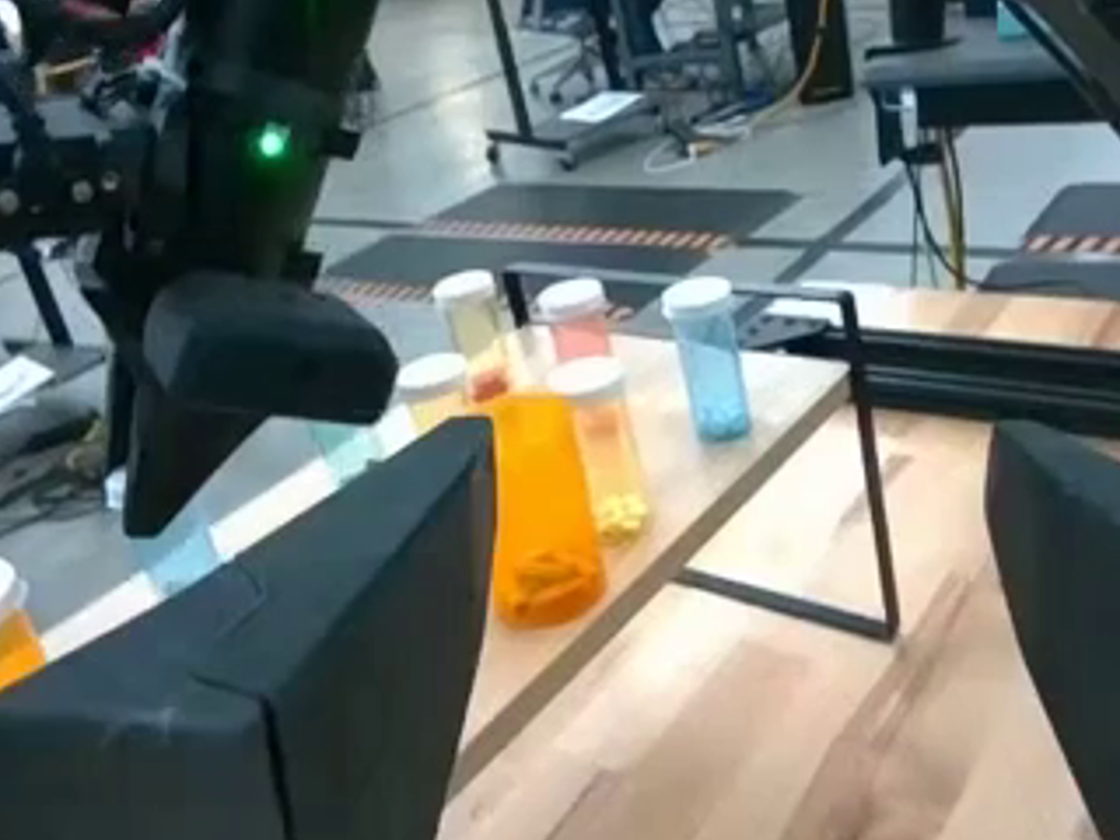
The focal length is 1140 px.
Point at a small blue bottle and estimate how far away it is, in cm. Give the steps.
Pixel: (698, 299)
Opposite edges: (694, 278), (717, 437)
Span in the image = √((717 − 694)² + (437 − 278)²) = 161 px
Real span ≈ 6.4 cm
Depth = focal length × real span ÷ span in the image = 1140 × 6.4 ÷ 161 = 45.3 cm
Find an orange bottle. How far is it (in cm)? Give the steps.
Pixel: (544, 516)
Opposite edges: (536, 392), (551, 626)
Span in the image = √((551 − 536)² + (626 − 392)²) = 234 px
Real span ≈ 7.5 cm
Depth = focal length × real span ÷ span in the image = 1140 × 7.5 ÷ 234 = 36.5 cm
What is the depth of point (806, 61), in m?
4.52
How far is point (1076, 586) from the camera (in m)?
0.09
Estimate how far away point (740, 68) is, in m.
4.54
